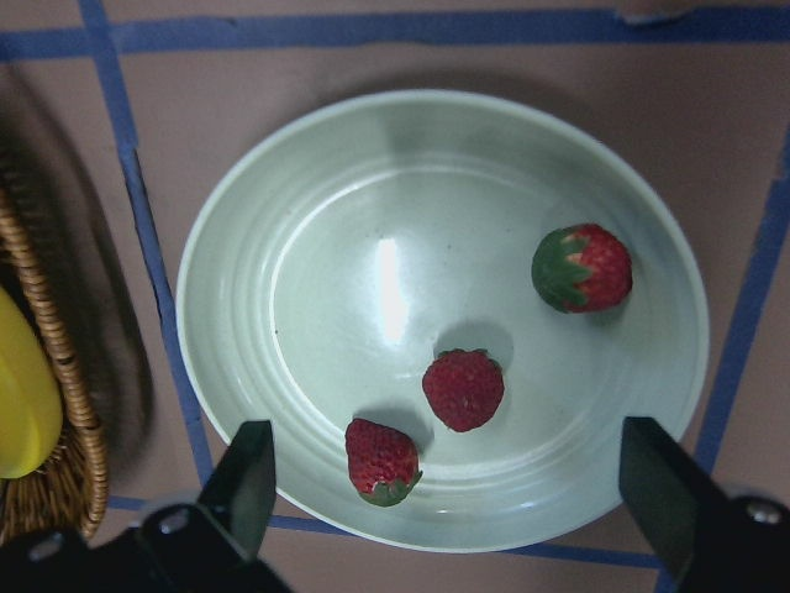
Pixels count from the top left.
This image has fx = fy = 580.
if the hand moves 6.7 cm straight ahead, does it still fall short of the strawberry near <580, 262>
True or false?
false
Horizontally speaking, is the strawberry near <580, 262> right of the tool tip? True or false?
true
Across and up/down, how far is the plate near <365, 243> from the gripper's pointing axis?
left 1.1 in, up 1.7 in
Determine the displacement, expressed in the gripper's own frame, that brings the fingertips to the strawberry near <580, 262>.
right 1.8 in, up 1.7 in, forward 1.6 in
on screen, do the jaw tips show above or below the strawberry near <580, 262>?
below
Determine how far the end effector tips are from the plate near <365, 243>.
about 3.4 in
